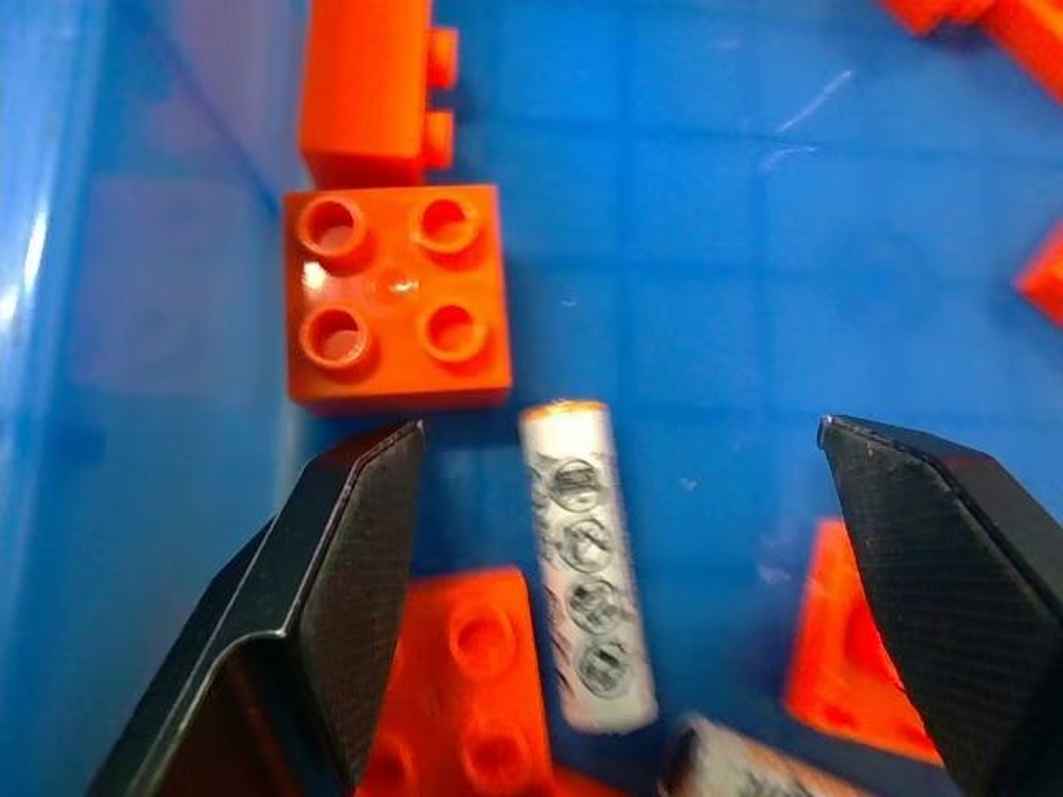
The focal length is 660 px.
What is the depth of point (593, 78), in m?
0.130
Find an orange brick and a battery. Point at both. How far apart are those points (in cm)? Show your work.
Orange brick: pixel (396, 316), depth: about 9.4 cm
Battery: pixel (585, 563), depth: about 9.9 cm
Gap in the image plane: about 4.6 cm
Depth gap = 9.9 - 9.4 = 0.5 cm
Total distance = sqrt(gap in the image plane^2 + depth gap^2) = sqrt(4.6^2 + 0.5^2) = 4.6 cm
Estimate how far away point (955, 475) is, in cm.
7.2
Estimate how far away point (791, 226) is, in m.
0.129
